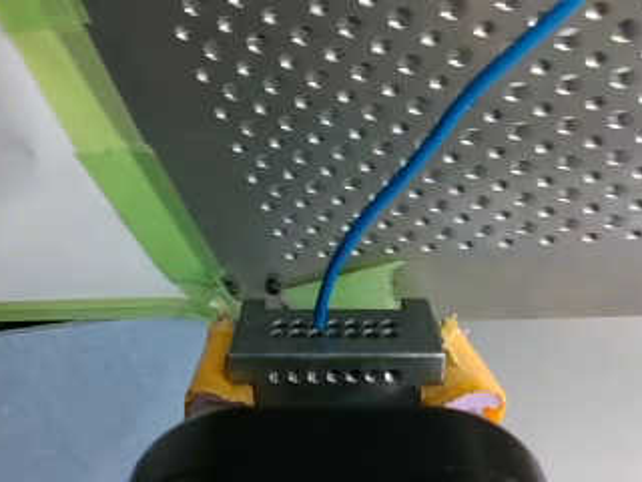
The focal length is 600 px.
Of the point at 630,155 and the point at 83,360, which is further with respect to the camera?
the point at 83,360

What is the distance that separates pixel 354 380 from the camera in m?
0.121

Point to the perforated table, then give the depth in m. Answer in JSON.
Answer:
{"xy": [598, 151], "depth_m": 0.274}

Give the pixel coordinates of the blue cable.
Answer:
(418, 159)

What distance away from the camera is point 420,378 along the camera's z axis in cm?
12.0

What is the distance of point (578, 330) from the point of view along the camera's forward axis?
48.8 centimetres

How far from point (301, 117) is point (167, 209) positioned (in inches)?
4.30

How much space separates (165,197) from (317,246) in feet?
0.297

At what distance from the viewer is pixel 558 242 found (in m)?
0.321

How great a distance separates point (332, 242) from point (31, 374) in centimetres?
30.6

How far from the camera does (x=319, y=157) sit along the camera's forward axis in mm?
303

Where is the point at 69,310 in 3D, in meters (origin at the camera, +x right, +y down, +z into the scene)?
(-0.193, 0.053, 0.463)

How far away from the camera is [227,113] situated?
295 mm

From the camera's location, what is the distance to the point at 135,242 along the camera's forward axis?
1.246 ft

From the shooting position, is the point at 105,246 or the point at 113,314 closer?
the point at 105,246

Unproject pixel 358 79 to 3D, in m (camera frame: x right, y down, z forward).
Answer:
(0.016, -0.071, 0.269)

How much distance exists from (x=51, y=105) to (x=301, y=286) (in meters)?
0.173

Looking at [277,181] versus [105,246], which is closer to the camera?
[277,181]

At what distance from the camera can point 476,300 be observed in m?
0.371
